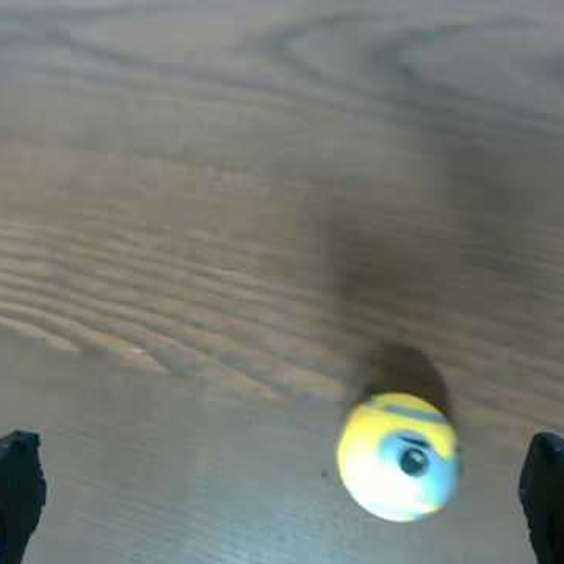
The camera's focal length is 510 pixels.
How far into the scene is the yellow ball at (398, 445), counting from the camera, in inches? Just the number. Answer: 8.8
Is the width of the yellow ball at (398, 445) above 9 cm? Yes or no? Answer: no
